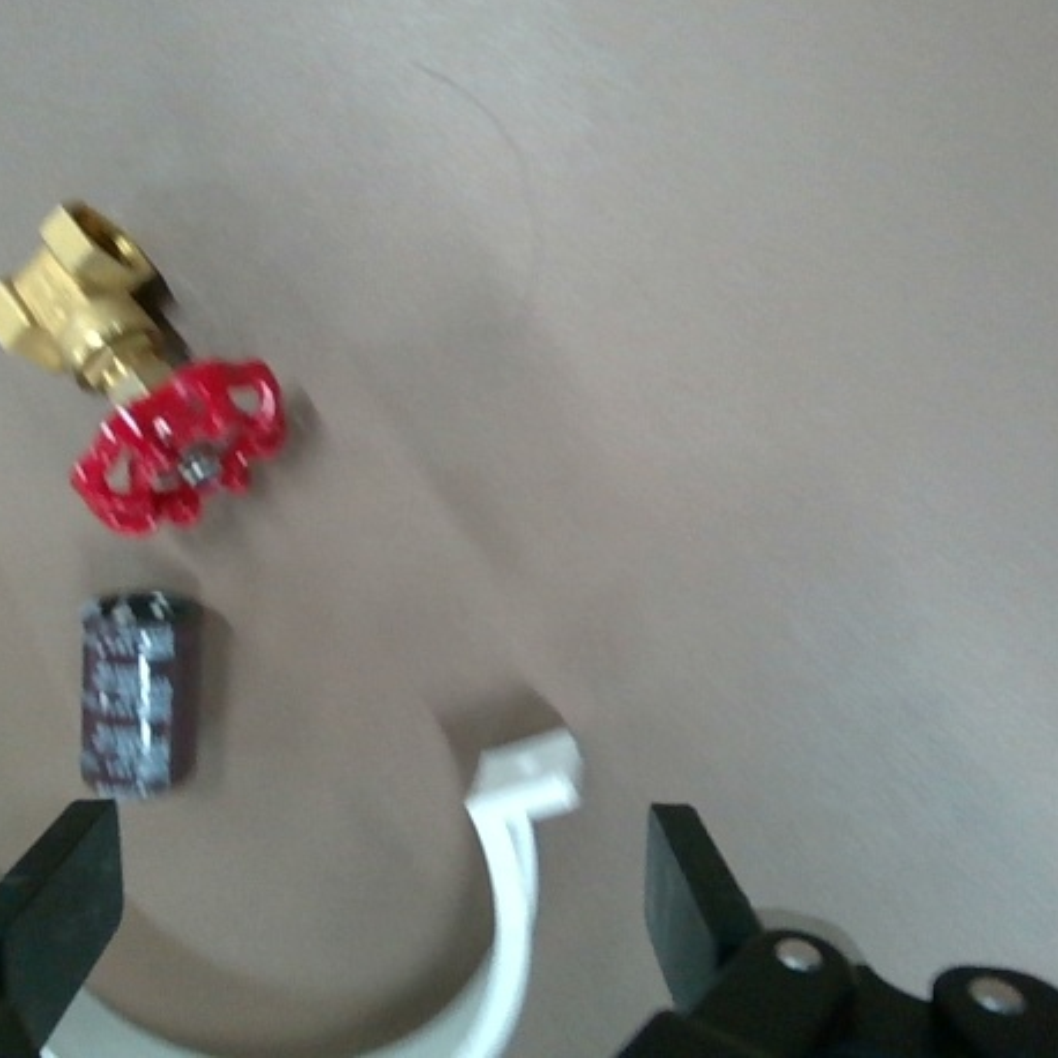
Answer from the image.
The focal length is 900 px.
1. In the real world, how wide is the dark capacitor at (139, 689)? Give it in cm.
2.8 cm
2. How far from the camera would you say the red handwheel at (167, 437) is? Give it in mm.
186 mm, roughly.
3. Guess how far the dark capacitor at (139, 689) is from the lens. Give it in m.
The camera is 0.219 m from the dark capacitor at (139, 689).
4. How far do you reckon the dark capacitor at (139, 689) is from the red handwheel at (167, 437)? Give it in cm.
They're about 7.0 cm apart.
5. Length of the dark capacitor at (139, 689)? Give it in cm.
It comes to about 5.1 cm.
